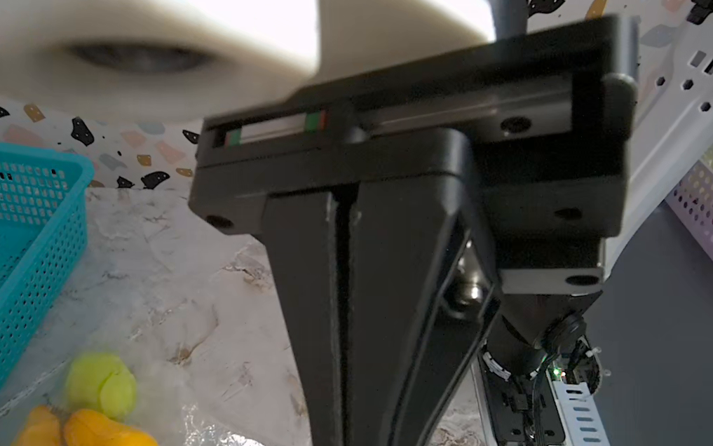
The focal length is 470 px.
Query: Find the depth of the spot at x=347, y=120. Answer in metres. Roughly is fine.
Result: Approximately 0.11 metres
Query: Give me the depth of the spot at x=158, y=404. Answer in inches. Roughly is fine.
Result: Approximately 18 inches
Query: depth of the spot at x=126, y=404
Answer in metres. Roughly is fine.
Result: Approximately 0.42 metres
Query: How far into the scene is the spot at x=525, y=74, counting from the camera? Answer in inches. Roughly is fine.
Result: Approximately 4 inches
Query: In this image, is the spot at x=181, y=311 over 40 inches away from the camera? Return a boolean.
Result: False
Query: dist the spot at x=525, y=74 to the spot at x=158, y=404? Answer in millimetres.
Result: Approximately 478 millimetres
